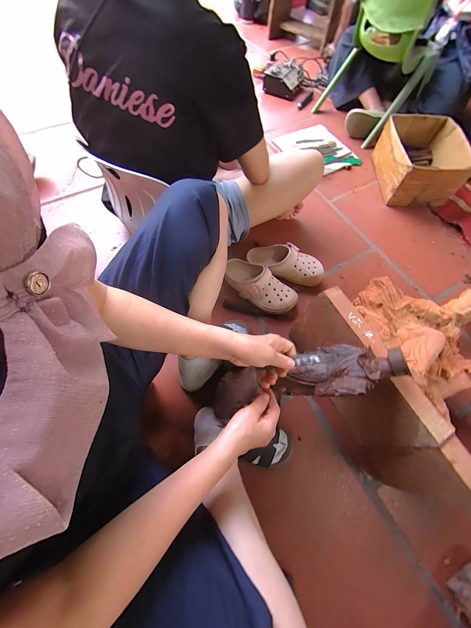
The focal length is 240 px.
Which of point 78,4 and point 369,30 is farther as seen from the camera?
point 369,30

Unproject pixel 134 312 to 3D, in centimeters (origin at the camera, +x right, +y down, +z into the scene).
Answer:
(-14.5, -0.1, 33.7)

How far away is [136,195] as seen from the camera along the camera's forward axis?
585 mm

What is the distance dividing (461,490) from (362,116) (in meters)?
1.349

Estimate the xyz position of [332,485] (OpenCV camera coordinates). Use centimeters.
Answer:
(21.9, 38.7, 53.1)

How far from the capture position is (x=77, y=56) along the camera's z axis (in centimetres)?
43.4

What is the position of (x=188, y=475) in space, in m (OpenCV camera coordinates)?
(-0.062, 0.213, 0.309)

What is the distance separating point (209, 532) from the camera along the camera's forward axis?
0.321m

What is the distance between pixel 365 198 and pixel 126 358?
104.3 cm

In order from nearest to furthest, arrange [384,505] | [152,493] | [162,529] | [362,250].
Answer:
[162,529] < [152,493] < [384,505] < [362,250]

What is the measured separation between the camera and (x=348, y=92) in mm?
1154

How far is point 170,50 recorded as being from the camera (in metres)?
0.377

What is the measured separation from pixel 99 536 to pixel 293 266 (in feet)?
2.241

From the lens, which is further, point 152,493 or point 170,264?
point 170,264

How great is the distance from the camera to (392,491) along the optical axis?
0.535 metres

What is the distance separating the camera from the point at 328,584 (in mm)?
443

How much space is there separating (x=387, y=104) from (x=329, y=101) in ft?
1.011

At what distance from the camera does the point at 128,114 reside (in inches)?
17.40

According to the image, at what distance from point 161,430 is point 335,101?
66.09 inches

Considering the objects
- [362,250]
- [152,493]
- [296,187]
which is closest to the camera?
[152,493]

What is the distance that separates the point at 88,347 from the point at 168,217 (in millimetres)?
252

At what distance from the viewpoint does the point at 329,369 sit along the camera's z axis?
43.1 cm

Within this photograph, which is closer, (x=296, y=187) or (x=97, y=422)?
(x=97, y=422)
